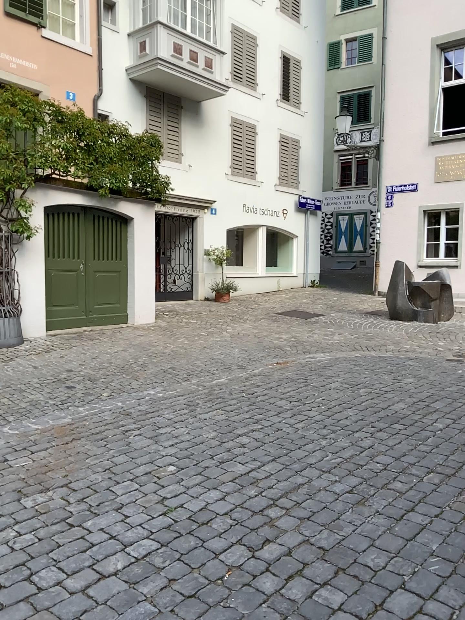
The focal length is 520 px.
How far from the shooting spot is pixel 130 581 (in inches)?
87.8

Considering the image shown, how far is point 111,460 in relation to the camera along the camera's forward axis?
3510 millimetres

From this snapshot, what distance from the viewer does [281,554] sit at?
7.94ft

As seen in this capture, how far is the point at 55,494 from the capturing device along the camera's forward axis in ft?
9.92

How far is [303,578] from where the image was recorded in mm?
2248

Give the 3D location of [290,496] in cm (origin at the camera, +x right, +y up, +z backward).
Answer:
(33, -110, -301)

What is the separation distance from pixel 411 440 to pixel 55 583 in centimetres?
270

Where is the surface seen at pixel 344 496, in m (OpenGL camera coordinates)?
(0.64, -1.10, -3.01)

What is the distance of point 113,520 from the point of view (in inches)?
107

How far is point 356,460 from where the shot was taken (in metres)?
3.54

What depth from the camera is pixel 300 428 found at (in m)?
4.17

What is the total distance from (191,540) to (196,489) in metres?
0.55

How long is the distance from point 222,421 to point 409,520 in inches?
75.0

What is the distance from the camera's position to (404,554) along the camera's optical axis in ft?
7.98

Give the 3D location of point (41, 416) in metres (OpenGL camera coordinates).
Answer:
(-1.66, -0.93, -4.44)
